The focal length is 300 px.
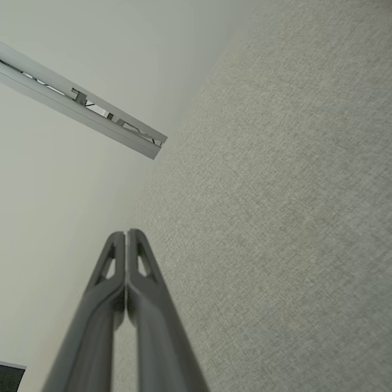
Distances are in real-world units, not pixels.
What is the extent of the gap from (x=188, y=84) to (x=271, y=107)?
1.580 ft

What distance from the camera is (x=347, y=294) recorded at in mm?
152

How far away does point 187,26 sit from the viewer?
2.085ft

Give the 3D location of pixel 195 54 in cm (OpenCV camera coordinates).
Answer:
(-0.4, -30.3, 66.7)

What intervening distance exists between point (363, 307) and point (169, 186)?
223mm

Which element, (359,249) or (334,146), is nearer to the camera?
(359,249)

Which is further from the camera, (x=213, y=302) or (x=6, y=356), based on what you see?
(x=6, y=356)

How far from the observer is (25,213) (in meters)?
0.69

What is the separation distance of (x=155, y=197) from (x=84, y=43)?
1.416 ft

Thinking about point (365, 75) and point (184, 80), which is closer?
point (365, 75)

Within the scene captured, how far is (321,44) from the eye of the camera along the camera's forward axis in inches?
9.57

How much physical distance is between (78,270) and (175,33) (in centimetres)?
65.1

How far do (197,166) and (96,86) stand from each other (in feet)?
1.47

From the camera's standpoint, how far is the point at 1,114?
1.910 feet

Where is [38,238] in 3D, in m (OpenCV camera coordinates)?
(-0.425, 0.116, 0.737)

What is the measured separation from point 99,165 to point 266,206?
1.891 ft

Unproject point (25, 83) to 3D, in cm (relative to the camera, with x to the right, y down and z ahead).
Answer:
(-35.6, -24.1, 57.5)

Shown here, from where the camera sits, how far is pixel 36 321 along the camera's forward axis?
864mm

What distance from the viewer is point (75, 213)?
0.74 meters

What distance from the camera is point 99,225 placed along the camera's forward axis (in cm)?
77.4

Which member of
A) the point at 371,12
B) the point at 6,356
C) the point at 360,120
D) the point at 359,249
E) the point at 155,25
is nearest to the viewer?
the point at 359,249

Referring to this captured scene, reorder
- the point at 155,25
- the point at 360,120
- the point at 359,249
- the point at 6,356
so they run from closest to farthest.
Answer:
1. the point at 359,249
2. the point at 360,120
3. the point at 155,25
4. the point at 6,356

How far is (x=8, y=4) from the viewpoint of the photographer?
1.667 feet
